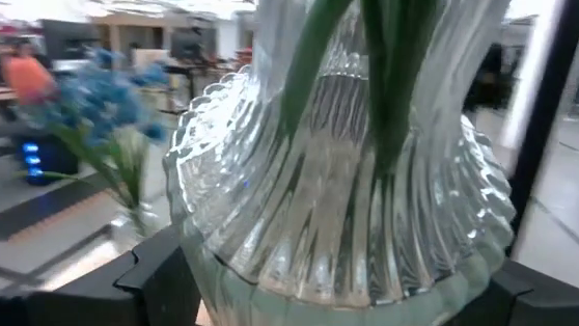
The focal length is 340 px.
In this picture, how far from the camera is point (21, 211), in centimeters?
Roughly 250.3 cm.
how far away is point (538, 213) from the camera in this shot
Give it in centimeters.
Its depth is about 316.6 cm.
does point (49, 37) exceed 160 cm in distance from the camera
yes
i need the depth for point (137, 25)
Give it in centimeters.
About 472.3 cm from the camera.
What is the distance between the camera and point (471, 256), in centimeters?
Somewhere near 6.2 cm.
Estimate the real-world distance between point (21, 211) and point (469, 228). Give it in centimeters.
Close to 324.6 cm.
